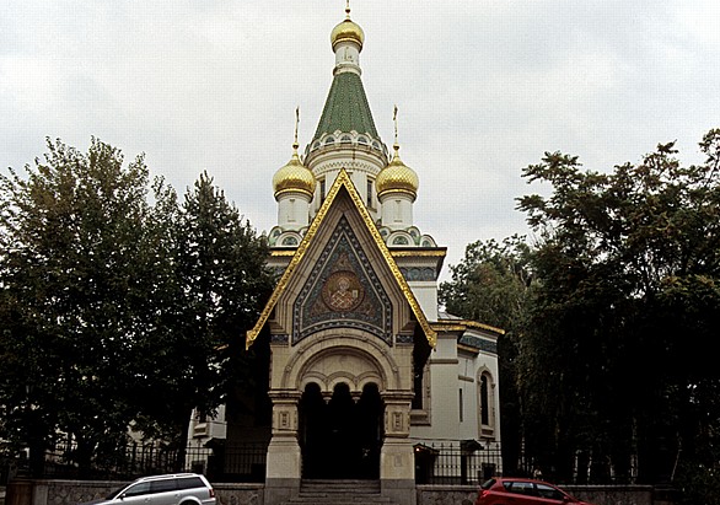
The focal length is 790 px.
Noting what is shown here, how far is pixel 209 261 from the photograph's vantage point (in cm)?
2479

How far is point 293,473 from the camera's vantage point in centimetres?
2064

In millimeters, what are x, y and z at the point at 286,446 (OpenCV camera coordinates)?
(-1947, 5173, 20849)

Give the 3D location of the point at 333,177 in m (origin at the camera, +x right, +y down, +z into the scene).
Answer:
(-1.23, -3.49, 36.67)

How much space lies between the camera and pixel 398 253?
32591 mm

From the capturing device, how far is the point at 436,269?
1287 inches

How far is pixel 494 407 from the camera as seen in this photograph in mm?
34016

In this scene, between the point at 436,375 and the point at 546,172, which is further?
the point at 436,375

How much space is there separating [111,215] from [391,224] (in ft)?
44.1

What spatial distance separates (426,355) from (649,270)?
7.03 meters

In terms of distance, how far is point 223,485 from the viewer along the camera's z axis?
2010 centimetres

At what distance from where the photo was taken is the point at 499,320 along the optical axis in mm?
42808

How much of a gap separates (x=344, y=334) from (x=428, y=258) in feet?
38.3

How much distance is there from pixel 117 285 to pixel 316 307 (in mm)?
5512

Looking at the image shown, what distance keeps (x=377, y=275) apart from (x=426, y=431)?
10.7 meters

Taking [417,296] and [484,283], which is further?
[484,283]

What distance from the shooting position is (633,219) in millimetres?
22017

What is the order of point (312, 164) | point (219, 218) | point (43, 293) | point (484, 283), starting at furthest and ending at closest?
1. point (484, 283)
2. point (312, 164)
3. point (219, 218)
4. point (43, 293)

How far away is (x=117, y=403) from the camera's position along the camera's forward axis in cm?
2062

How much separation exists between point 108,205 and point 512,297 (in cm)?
2475

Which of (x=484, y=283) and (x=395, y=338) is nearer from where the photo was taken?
(x=395, y=338)

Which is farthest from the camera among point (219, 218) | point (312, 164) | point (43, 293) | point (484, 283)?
point (484, 283)

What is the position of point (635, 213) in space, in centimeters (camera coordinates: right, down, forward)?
(766, -109, 2196)
